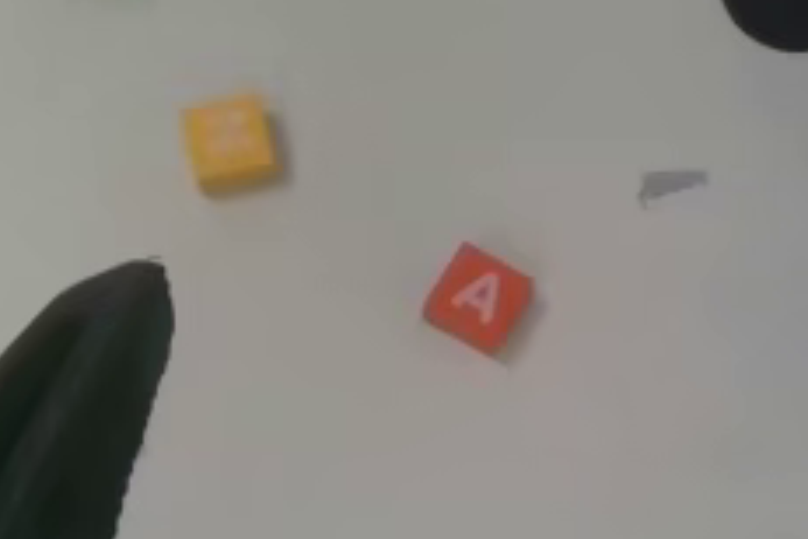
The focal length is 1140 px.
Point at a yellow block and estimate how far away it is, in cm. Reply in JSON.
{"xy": [222, 124], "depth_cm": 41.5}
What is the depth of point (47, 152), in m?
0.425
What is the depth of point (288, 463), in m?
0.403
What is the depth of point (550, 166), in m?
0.440
